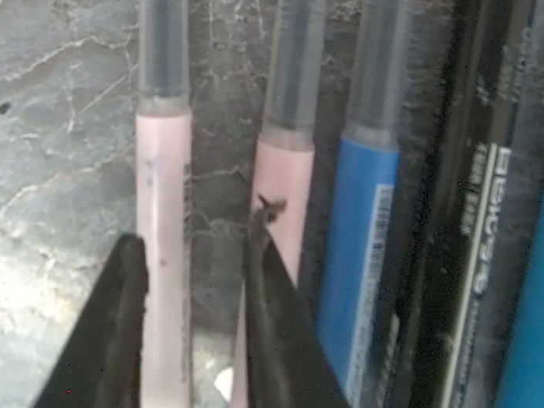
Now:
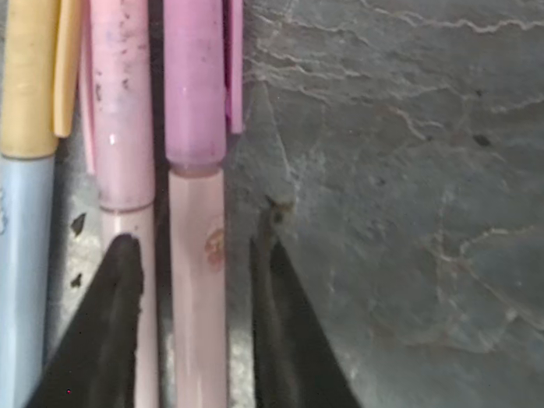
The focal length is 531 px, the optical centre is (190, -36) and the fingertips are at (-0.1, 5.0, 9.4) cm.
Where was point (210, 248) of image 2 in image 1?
out of view
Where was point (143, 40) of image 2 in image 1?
out of view
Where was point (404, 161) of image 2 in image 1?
out of view
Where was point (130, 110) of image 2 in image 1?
out of view
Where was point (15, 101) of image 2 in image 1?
out of view
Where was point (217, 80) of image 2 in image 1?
out of view
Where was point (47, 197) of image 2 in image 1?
out of view
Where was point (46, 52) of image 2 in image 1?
out of view
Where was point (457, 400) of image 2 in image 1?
[16, 355]
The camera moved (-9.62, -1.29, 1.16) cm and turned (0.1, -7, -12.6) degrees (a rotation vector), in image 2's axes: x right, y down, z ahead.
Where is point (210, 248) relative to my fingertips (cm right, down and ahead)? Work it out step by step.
Same point in image 1: out of view, so can't triangulate
Depth by eye ≈ 11.0 cm
Right of the camera ≈ 0.4 cm
Down from the camera ≈ 5.5 cm
From the fingertips = (right, down, depth) - fingertips = (0.4, 5.5, 11.0) - (-0.1, 5.0, 9.4) = (0.5, 0.5, 1.6) cm
Is that point where the fingertips would close? maybe
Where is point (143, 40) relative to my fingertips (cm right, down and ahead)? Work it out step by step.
Same point in image 1: out of view, so can't triangulate
Depth by eye ≈ 11.7 cm
Right of the camera = (x - centre x) · depth / focal length = (143 - 190) · 11.7 / 531 = -1.0 cm
Down from the camera = (y - centre y) · depth / focal length = (40 - (-36)) · 11.7 / 531 = 1.7 cm
From the fingertips = (right, down, depth) - fingertips = (-1.0, 1.7, 11.7) - (-0.1, 5.0, 9.4) = (-0.9, -3.3, 2.3) cm
Is that point where the fingertips would close? no
